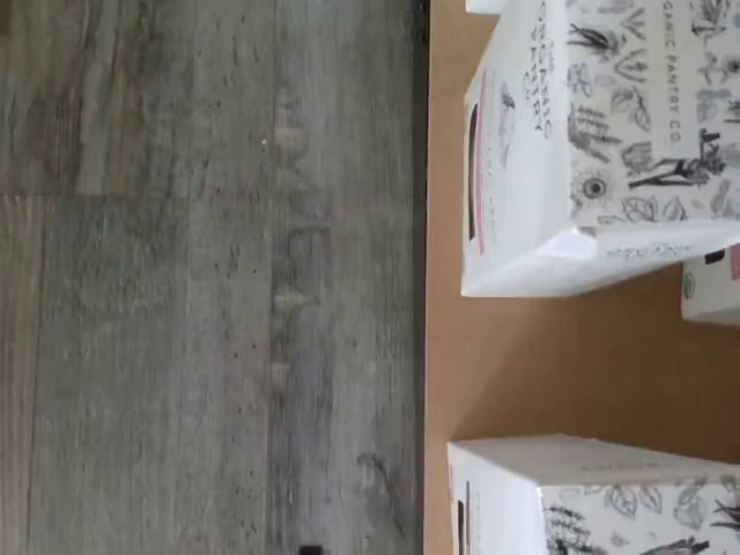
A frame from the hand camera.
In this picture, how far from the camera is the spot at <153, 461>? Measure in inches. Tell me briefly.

The estimated depth of the spot at <153, 461> from the camera is 17.1in.

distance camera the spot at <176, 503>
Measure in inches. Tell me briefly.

Measured from the camera, the spot at <176, 503> is 17.1in away.

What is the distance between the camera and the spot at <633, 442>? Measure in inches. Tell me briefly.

Along the camera's viewing axis, the spot at <633, 442> is 15.2in out.

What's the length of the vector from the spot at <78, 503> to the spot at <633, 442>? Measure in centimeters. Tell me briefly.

Between the spot at <78, 503> and the spot at <633, 442>, the distance is 33.0cm.

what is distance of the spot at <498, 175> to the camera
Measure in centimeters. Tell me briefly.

The camera is separated from the spot at <498, 175> by 30.0cm.

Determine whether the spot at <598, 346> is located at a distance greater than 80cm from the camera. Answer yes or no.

No

